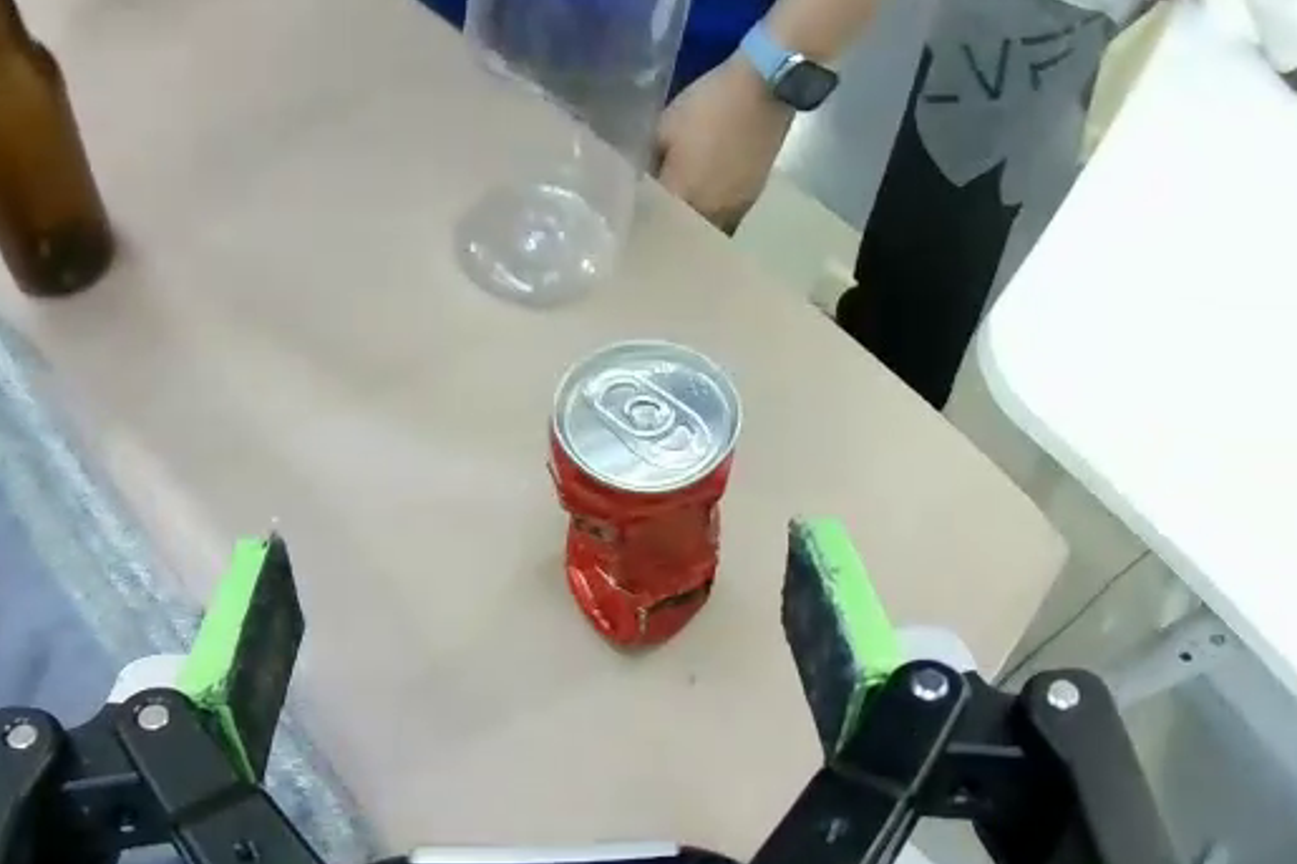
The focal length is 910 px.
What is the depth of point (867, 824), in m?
0.072
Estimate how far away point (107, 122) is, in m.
0.460
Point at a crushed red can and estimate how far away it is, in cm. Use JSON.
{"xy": [645, 489], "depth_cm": 22.8}
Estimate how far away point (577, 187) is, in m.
0.375
